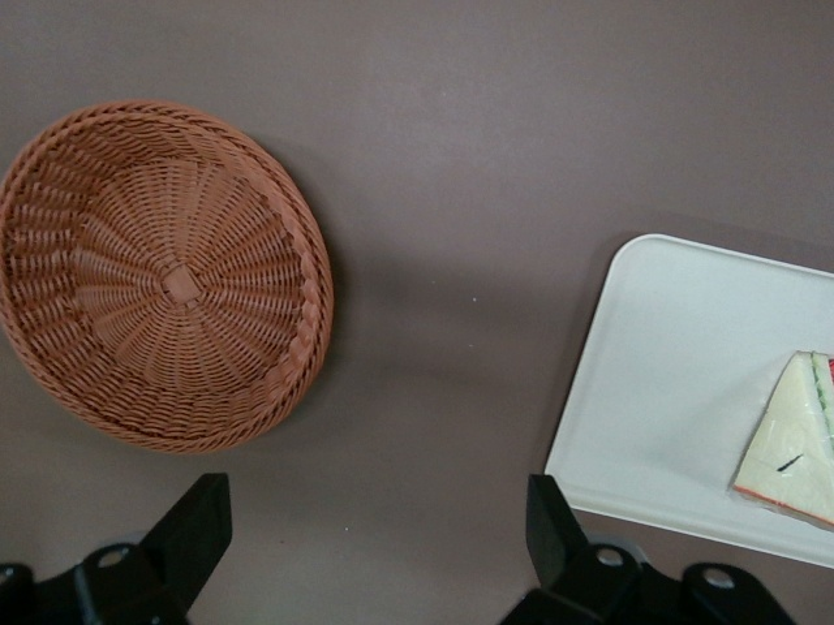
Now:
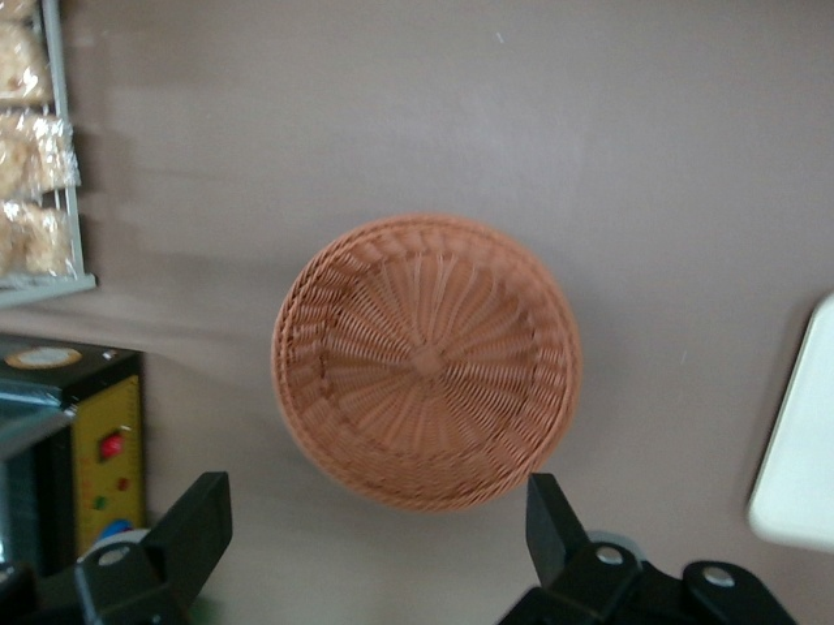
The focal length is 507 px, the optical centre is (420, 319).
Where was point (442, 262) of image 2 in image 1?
[197, 169]
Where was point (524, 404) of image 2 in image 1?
[292, 341]
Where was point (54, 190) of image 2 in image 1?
out of view
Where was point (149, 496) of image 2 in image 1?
out of view
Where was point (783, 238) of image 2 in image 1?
[583, 167]
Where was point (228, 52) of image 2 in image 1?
out of view
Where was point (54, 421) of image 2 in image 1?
out of view
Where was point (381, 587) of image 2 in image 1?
hidden
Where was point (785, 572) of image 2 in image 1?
hidden
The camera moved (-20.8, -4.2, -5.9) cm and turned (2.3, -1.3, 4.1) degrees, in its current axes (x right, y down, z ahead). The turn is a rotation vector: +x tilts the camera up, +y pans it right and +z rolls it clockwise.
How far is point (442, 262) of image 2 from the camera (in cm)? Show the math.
In image 1: (197, 169)
Lens distortion: small
With the camera's turn undone = (197, 169) rotated by (-2.3, 1.3, -4.1) degrees = (204, 208)
Parallax in x = 204 - 442 = -238 px
Pixels from centre = 204 - 420 = -216 px
Depth = (focal length * move right - pixels from centre * move ahead) / parallax = (507 * (-20.8) - (-216) * (-5.9)) / (-238) = (-10545.6 - 1274.4) / (-238) = -11820 / (-238) = 49.7 cm
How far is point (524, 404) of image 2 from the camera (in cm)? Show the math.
In image 1: (292, 341)
Lens distortion: small
With the camera's turn undone = (292, 341) rotated by (-2.3, 1.3, -4.1) degrees = (306, 370)
Parallax in x = 306 - 524 = -218 px
Pixels from centre = 306 - 420 = -114 px
Depth = (focal length * move right - pixels from centre * move ahead) / parallax = (507 * (-20.8) - (-114) * (-5.9)) / (-218) = (-10545.6 - 672.6) / (-218) = -11218.2 / (-218) = 51.5 cm
